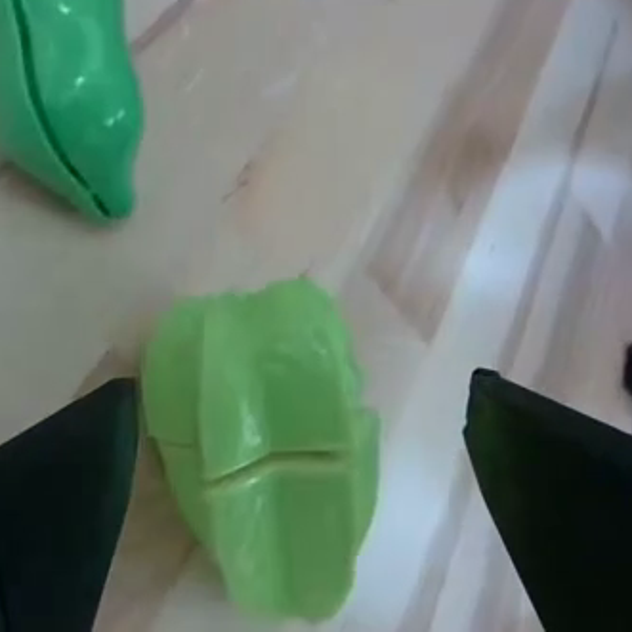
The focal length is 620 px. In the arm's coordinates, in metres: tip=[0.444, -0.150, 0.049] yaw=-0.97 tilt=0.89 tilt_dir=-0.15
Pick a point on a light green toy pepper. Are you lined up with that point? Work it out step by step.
Light green toy pepper: at (262, 453)
Spot straight below the gripper: (262, 405)
Error right in the picture ≈ 0.002 m
Error up in the picture ≈ -0.008 m
Picture right, in the arm's axes = (cos(yaw), sin(yaw)) = (cos(-0.97), sin(-0.97)) = (0.565, -0.825)
Picture up, in the arm's axes = (-sin(yaw), cos(yaw)) = (0.825, 0.565)
Move = error right · picture right + error up · picture up = 0.002 · (0.565, -0.825) + (-0.008) · (0.825, 0.565) = (-0.005, -0.006) m
Target = tip + move = (0.444, -0.150) + (-0.005, -0.006) = (0.439, -0.156) m
Length of the move = √((-0.005)² + (-0.006)²) = 0.008 m
Lined up (within 0.02 m)? 0.008 < 0.02, so yes
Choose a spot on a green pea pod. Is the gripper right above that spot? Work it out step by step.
Green pea pod: at (54, 60)
Spot straight below the gripper: (262, 405)
Error right in the picture ≈ -0.040 m
Error up in the picture ≈ 0.064 m
Picture right, in the arm's axes = (cos(yaw), sin(yaw)) = (cos(-0.97), sin(-0.97)) = (0.565, -0.825)
Picture up, in the arm's axes = (-sin(yaw), cos(yaw)) = (0.825, 0.565)
Move = error right · picture right + error up · picture up = -0.040 · (0.565, -0.825) + 0.064 · (0.825, 0.565) = (0.030, 0.069) m
Target = tip + move = (0.444, -0.150) + (0.030, 0.069) = (0.474, -0.081) m
Length of the move = √(0.030² + 0.069²) = 0.075 m
Lined up (within 0.02 m)? 0.075 ≥ 0.02, so no
